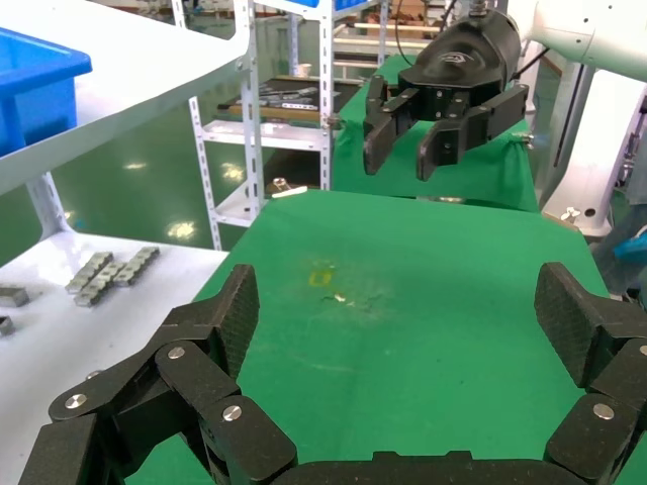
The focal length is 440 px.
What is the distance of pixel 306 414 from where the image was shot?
45.9cm

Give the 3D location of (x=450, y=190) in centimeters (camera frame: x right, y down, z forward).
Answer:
(40.4, -16.5, 136.9)

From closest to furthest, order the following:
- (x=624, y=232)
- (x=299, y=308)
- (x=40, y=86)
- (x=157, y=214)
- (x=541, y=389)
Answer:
(x=40, y=86), (x=541, y=389), (x=299, y=308), (x=624, y=232), (x=157, y=214)

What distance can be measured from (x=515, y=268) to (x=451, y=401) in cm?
29.8

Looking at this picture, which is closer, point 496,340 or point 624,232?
point 496,340

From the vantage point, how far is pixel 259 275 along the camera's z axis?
667 mm

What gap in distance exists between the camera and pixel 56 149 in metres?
0.373

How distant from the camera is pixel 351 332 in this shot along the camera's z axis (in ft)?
1.844

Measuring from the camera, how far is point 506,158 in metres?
1.268

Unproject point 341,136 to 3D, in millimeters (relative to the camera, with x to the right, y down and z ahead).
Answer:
(57, -322, 1347)

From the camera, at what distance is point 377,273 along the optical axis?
66.8 cm

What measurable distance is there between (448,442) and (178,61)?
560mm

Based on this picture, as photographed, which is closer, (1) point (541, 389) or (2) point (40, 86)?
(2) point (40, 86)

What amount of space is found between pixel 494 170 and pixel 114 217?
193.6 centimetres

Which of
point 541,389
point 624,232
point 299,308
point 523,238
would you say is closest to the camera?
point 541,389

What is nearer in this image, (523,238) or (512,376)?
(512,376)

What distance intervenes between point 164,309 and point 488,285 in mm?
537

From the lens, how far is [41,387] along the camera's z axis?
639 mm

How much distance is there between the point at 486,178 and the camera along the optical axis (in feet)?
4.324

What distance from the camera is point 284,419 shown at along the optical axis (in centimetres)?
45.5

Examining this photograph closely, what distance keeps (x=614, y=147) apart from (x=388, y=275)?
1447mm

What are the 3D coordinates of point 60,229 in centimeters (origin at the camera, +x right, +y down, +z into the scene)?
(-55.4, -2.6, 98.3)

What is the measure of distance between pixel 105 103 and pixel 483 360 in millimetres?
498
